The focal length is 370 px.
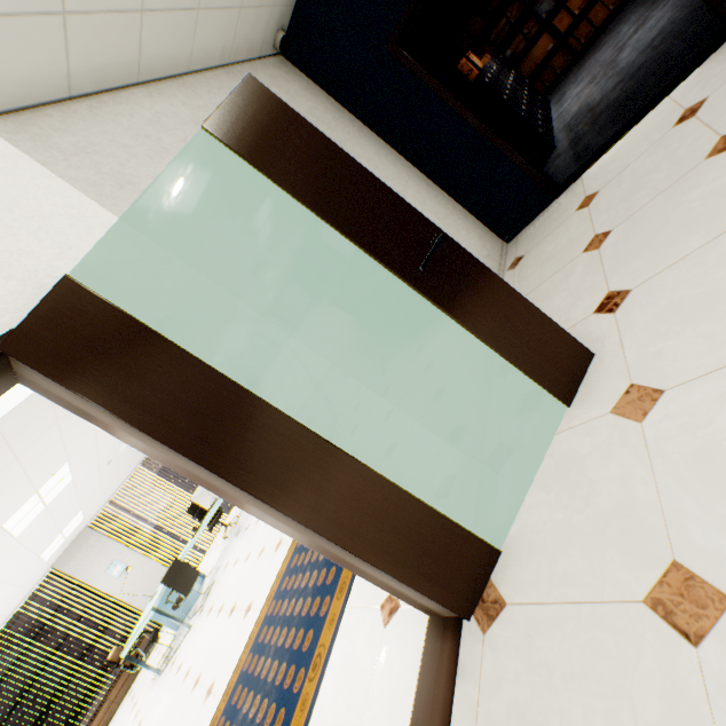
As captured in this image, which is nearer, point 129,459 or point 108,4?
point 108,4

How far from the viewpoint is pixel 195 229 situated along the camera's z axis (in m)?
1.97

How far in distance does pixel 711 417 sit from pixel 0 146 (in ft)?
10.1

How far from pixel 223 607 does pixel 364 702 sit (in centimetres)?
437

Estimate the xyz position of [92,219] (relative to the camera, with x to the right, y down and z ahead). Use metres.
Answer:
(-1.25, -0.67, 1.70)

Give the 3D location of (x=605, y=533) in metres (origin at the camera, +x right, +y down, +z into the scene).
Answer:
(0.87, 0.61, 1.31)

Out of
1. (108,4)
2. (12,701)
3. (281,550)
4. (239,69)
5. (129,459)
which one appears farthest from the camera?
(12,701)

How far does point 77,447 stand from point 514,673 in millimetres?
6143

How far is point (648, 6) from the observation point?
4.97m

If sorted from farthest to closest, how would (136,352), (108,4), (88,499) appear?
1. (88,499)
2. (108,4)
3. (136,352)

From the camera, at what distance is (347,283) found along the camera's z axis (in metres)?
2.39

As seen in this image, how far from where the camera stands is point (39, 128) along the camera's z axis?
1796 mm

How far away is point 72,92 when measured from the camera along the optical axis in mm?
1966

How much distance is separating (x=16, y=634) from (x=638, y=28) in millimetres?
71163

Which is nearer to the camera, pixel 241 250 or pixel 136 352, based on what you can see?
pixel 136 352

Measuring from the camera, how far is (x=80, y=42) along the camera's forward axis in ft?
6.05

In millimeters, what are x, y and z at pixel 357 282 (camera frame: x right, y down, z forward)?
(-34, -540, 2449)

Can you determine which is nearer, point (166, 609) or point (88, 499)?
point (166, 609)

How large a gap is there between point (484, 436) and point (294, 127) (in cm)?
194

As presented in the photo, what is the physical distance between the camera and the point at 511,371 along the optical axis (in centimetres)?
248

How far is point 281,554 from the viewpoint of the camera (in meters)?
4.42

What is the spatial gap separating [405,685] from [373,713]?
0.25m

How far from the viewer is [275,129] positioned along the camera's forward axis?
154cm
